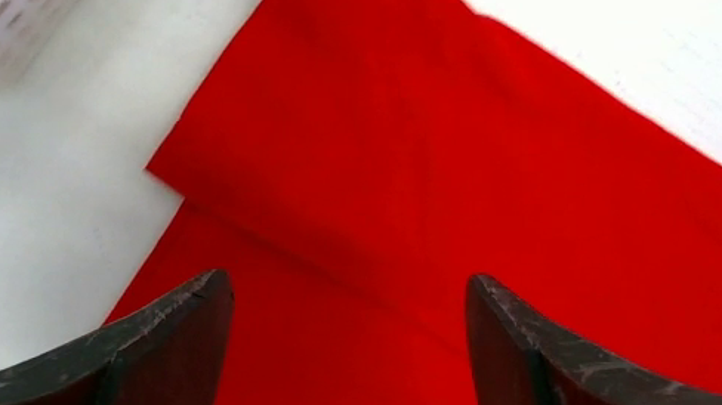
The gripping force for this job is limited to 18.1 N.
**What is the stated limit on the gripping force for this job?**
The gripping force is limited to 18.1 N.

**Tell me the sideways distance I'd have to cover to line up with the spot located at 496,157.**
right 5.6 centimeters

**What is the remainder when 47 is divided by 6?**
The remainder is 5.

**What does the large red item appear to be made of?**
It appears to be made of a soft woven or knitted fabric.

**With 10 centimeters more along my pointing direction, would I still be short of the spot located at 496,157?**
nope

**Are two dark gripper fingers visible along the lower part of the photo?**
Yes, two dark gripper fingers are visible there.

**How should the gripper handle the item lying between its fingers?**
It should pinch a raised fold or edge gently and lift slowly, so that the material does not slip or snag.

